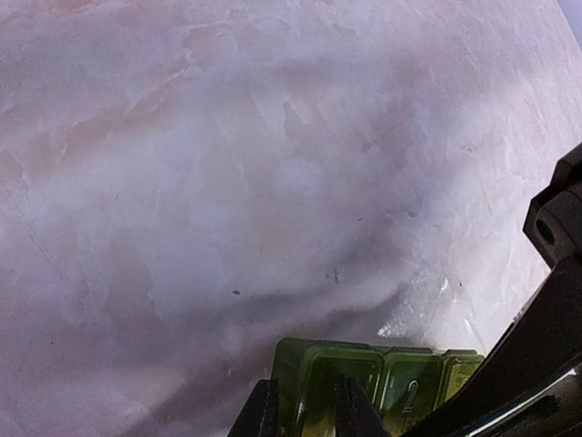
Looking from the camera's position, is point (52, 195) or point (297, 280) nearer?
point (52, 195)

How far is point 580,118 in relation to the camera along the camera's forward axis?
0.986ft

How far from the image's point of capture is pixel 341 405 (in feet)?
0.259

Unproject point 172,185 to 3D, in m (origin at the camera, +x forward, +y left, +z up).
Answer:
(0.106, 0.036, 0.010)

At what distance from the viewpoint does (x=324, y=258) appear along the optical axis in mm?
127

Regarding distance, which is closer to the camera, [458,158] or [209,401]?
[209,401]

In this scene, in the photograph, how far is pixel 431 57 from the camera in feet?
0.568

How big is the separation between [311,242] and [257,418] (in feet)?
0.215

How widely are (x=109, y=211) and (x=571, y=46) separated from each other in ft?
1.767

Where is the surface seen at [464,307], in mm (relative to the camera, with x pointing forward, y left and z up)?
(160, -84, -44)

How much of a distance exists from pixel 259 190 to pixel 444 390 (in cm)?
9.6

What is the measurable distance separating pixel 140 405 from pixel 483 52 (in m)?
0.267

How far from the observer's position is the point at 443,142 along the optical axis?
0.166 meters

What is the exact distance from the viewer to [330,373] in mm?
93

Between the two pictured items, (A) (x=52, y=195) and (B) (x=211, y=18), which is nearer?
(A) (x=52, y=195)

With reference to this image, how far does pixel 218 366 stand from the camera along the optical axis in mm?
105

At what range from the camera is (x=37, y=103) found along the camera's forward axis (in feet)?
0.288
